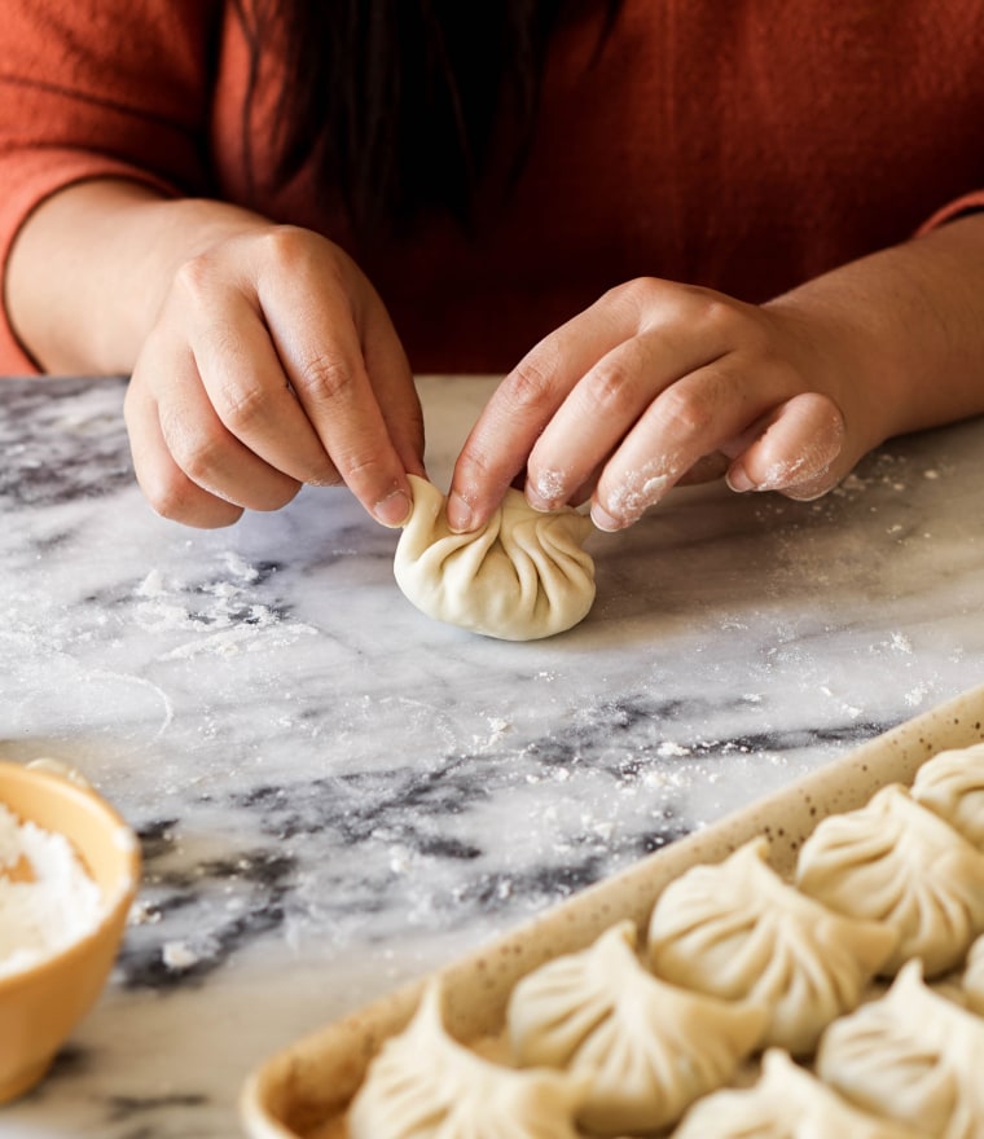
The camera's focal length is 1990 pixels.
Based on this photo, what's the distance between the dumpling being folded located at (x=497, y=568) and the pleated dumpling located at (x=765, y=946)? around 17.8 cm
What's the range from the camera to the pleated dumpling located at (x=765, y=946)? around 48.1 cm
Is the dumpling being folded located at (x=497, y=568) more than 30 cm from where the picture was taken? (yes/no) yes
